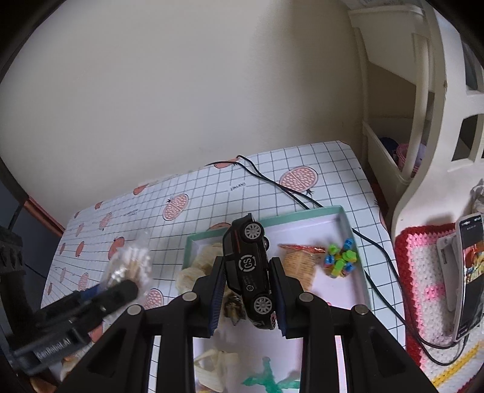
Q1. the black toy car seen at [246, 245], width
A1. 0.024 metres

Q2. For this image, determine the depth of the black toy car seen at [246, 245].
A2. 0.105 metres

